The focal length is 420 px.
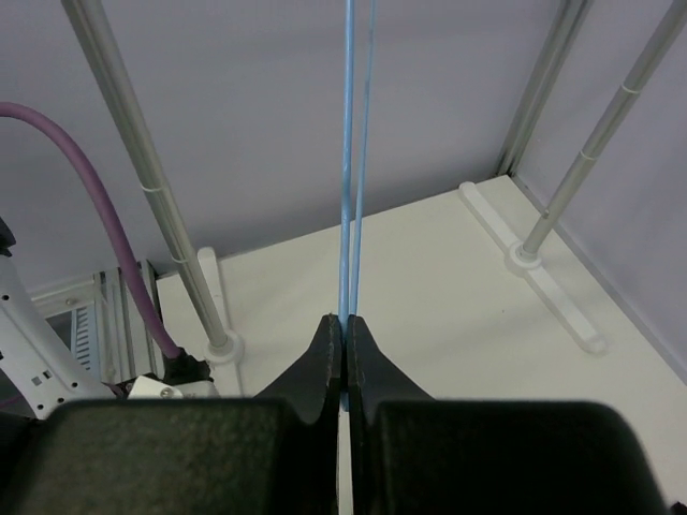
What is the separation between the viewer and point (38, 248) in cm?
61.3

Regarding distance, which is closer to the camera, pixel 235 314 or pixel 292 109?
pixel 292 109

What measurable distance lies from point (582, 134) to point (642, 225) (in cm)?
17.5

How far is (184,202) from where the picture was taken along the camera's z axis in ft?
2.146

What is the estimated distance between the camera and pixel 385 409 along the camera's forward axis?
3.5 centimetres

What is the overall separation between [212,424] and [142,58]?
1.771 ft

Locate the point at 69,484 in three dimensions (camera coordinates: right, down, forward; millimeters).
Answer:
(-20, 16, 30)

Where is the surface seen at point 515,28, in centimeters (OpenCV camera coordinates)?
(25.1, -35.0, 62.3)

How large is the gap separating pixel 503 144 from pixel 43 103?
760 millimetres

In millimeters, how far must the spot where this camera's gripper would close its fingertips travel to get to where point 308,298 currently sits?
543

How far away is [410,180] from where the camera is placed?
82.3 cm

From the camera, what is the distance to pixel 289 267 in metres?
0.720

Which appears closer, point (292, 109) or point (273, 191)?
point (292, 109)

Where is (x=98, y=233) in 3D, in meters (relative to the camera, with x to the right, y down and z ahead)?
(-0.381, -0.044, 0.637)

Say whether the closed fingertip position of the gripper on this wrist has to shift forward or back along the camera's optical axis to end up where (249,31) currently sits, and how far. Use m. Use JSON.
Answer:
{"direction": "forward", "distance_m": 0.336}

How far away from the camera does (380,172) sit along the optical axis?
76.9 centimetres

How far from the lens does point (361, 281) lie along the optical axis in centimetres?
70.7

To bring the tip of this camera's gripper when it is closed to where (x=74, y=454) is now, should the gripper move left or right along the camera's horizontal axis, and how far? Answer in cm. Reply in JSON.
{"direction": "left", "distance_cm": 1.9}

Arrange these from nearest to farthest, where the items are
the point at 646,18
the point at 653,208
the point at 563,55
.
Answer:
the point at 646,18 < the point at 653,208 < the point at 563,55

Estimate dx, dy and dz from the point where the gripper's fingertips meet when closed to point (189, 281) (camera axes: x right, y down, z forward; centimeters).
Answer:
(-16.9, 0.2, 30.3)

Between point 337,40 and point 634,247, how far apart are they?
0.547 m

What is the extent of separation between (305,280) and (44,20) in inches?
18.12

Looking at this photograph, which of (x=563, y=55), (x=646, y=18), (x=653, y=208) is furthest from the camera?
(x=563, y=55)

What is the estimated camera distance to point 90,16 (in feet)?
0.772

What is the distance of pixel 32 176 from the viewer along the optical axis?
1.708 feet

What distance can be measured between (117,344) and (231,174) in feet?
1.023

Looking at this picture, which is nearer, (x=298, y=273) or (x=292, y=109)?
(x=292, y=109)
